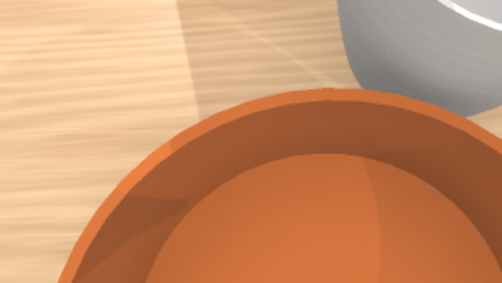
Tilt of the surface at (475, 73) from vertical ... 1°
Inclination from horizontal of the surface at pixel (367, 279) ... 0°
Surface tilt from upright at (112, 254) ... 1°
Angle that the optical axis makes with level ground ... 79°
